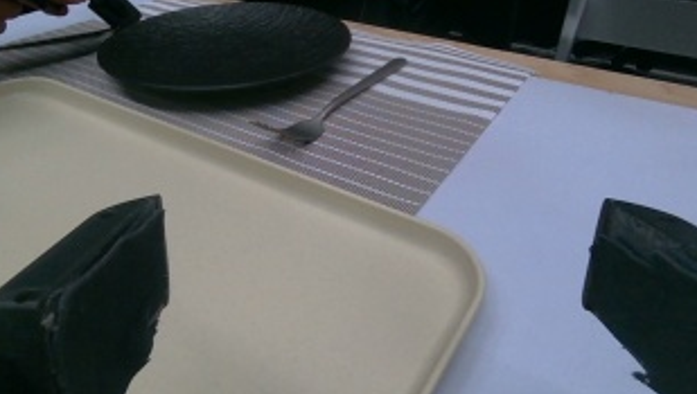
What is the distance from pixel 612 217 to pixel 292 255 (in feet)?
0.53

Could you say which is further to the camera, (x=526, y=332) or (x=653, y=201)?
(x=653, y=201)

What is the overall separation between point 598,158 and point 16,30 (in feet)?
1.82

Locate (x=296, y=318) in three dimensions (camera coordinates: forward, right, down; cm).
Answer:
(20.0, -2.1, 5.0)

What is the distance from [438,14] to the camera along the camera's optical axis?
1855 millimetres

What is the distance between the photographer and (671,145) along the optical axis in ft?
1.05

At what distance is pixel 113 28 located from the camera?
1.489 ft

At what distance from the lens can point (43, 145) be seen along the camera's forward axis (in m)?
0.31

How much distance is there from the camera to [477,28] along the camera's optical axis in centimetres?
171.8

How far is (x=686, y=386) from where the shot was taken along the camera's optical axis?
0.237ft

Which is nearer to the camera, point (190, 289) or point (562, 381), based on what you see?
point (562, 381)

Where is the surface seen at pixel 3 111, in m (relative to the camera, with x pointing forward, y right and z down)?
(0.343, -0.251, -0.062)

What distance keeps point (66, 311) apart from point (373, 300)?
6.25 inches

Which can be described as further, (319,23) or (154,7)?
(154,7)

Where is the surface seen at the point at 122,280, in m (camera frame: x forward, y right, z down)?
(0.072, -0.034, 0.013)

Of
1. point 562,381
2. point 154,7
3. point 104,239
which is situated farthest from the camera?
point 154,7

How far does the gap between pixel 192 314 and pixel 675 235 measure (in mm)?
175

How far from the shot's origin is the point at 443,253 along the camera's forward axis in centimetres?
22.5

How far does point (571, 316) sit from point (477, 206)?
0.255 feet

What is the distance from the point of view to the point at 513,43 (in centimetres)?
166.0

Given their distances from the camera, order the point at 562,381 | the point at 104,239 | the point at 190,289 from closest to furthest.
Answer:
the point at 104,239, the point at 562,381, the point at 190,289

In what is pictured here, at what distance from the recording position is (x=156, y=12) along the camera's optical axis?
1.793 ft

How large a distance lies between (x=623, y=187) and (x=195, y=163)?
0.25 m
